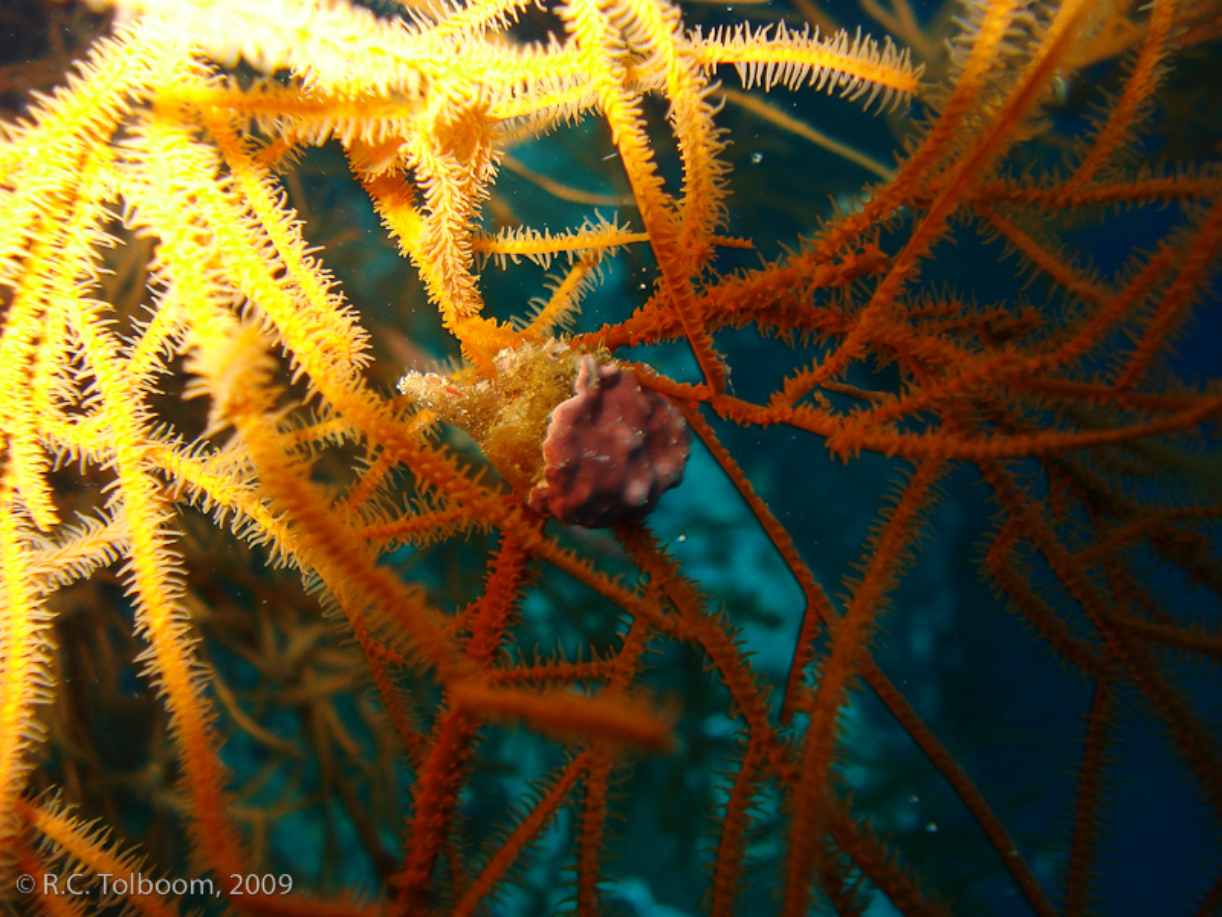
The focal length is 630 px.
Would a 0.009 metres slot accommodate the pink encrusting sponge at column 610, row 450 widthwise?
No

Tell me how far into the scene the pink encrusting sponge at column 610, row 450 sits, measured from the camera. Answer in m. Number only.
0.083

